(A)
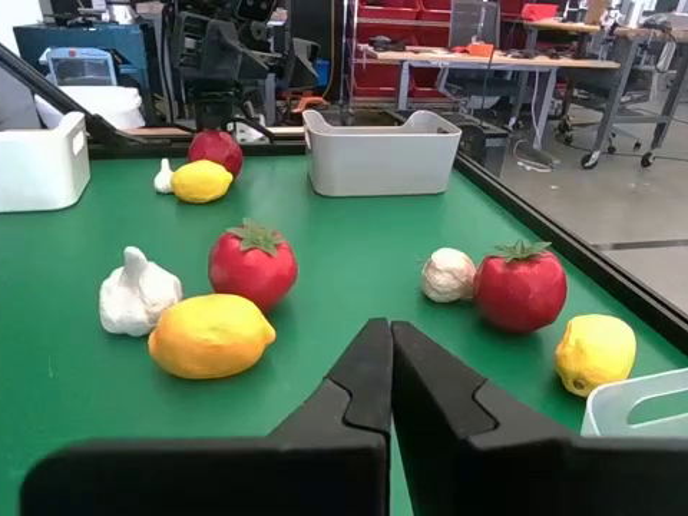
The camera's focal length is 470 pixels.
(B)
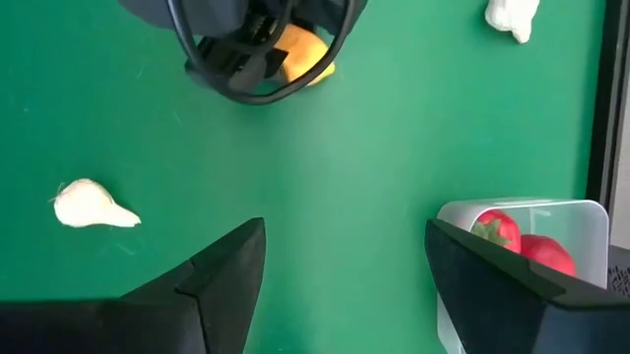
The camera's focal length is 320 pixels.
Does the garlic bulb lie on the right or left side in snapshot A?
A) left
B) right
B
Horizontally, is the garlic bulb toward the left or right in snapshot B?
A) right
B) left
B
